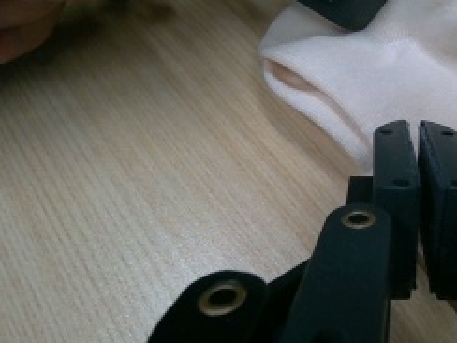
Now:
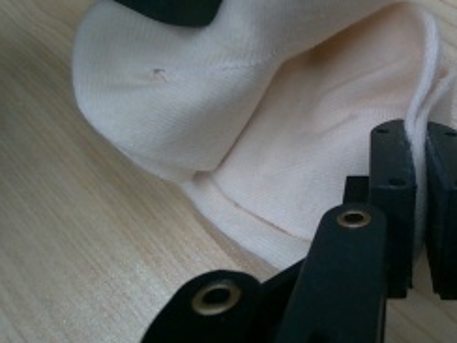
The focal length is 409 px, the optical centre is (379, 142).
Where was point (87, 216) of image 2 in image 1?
[240, 192]
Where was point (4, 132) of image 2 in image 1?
[149, 92]
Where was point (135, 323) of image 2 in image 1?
hidden
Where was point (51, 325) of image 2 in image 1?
hidden
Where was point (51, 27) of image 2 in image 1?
out of view
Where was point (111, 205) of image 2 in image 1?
[265, 184]
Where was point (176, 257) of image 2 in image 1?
hidden
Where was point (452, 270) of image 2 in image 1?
on the gripper
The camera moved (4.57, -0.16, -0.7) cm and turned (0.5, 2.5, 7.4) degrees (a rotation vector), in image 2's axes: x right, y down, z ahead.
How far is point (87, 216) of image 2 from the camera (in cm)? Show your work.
Match in image 1: (240, 192)
Lens distortion: small
Without the rotation = (240, 192) rotated by (-0.5, -2.5, -7.4) degrees = (228, 215)
Shift in x = 228 - 87 = 141 px
Pixels from centre = 228 - 379 = -151 px
Depth = (focal length · move right - pixels from centre · move ahead) / shift = (409 · 4.57 - (-151) · (-0.7)) / 141 = (1869.13 - 105.7) / 141 = 1763.43 / 141 = 12.5 cm
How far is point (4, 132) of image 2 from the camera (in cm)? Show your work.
Match in image 1: (149, 92)
Lens distortion: small
Without the rotation = (149, 92) rotated by (-0.5, -2.5, -7.4) degrees = (121, 126)
Shift in x = 121 - 4 = 117 px
Pixels from centre = 121 - 379 = -258 px
Depth = (focal length · move right - pixels from centre · move ahead) / shift = (409 · 4.57 - (-258) · (-0.7)) / 117 = (1869.13 - 180.6) / 117 = 1688.53 / 117 = 14.4 cm
